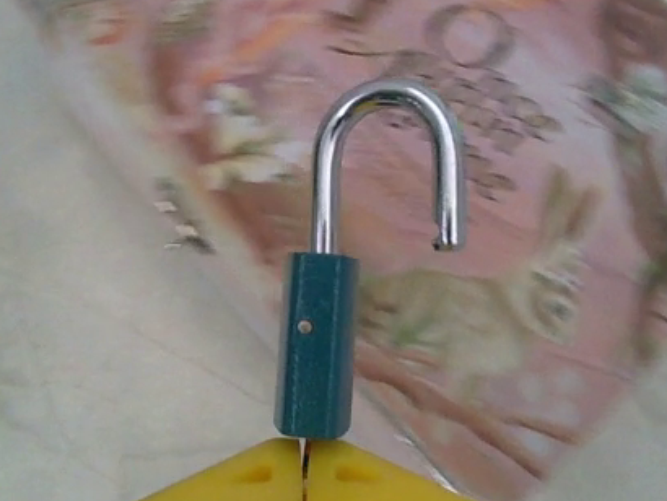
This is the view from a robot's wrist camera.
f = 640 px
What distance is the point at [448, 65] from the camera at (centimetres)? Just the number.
21.0
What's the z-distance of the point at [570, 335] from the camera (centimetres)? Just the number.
18.3
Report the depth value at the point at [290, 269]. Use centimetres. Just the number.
8.6
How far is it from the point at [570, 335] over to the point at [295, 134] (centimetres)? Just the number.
9.8
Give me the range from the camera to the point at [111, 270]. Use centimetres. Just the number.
25.8
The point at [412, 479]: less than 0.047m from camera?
no
